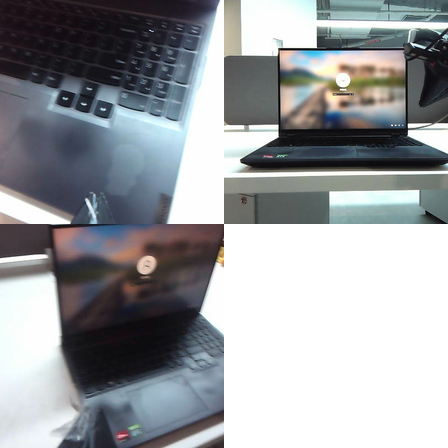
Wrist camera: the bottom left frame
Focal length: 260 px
To point directly at the stickers @ x=129, y=432, which way does the arm need to shift in the wrist camera view, upward or downward? Down.
Q: lateral offset of the stickers @ x=129, y=432 from the end effector's fingertips. 2.5 centimeters right.
